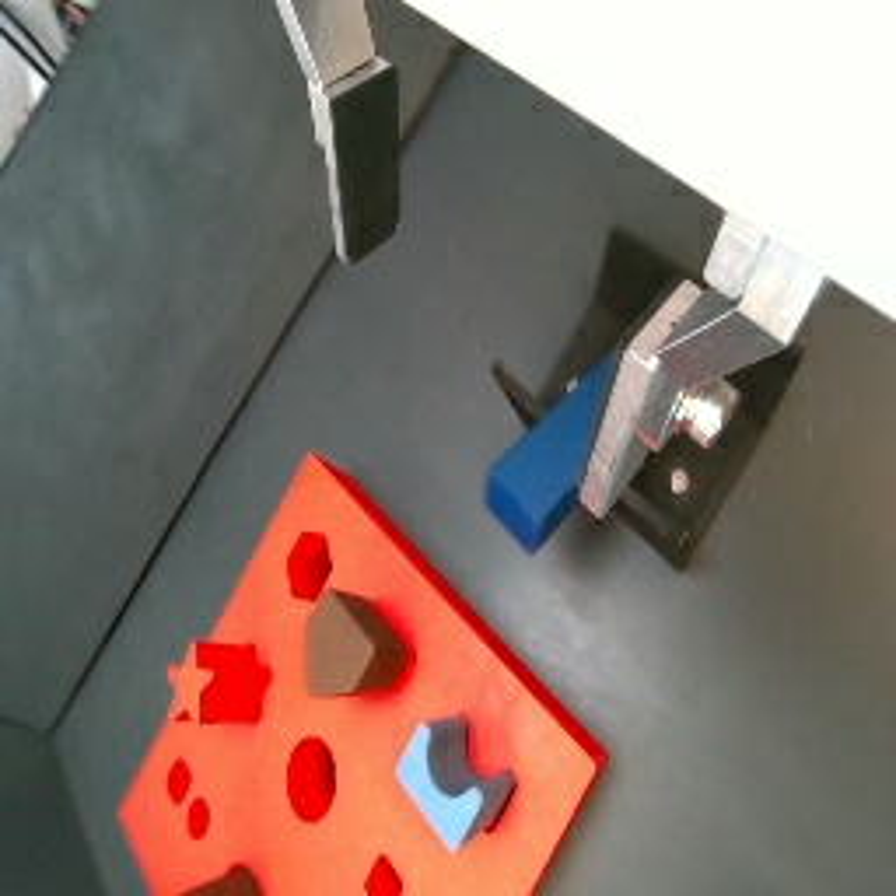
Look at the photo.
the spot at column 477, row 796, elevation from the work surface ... 10.0 cm
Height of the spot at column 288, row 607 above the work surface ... 4.9 cm
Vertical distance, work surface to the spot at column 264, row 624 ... 4.9 cm
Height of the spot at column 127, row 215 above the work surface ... 10.6 cm
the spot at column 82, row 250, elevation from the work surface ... 11.6 cm
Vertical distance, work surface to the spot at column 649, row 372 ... 24.7 cm
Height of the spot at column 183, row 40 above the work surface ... 12.5 cm
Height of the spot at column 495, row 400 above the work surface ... 0.0 cm
